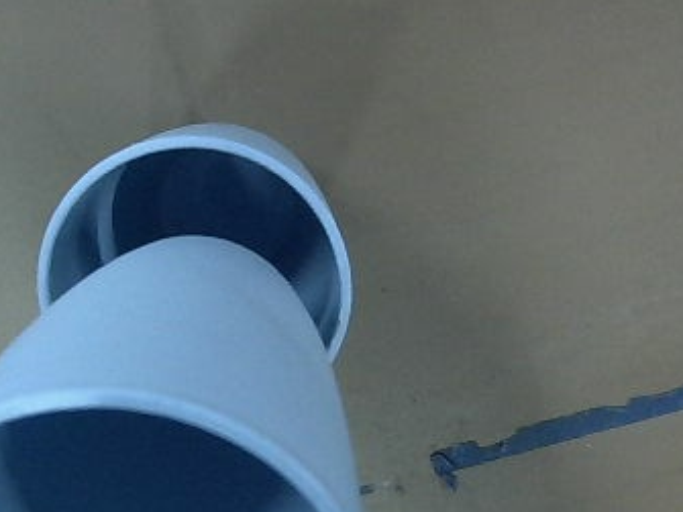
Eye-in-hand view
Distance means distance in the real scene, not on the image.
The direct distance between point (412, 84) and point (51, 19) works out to 126mm.
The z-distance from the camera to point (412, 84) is 325mm.
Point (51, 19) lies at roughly 317mm from the camera.
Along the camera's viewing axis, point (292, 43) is 320mm out.
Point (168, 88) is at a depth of 323mm.
